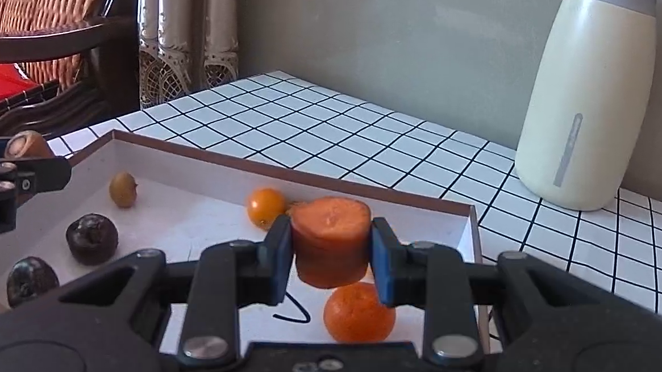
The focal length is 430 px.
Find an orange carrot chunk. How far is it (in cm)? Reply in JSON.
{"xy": [331, 240], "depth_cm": 12.7}
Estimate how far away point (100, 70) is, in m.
0.772
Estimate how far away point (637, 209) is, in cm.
40.4
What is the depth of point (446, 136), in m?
0.552
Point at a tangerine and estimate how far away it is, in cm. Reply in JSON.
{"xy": [359, 311], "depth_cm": 22.8}
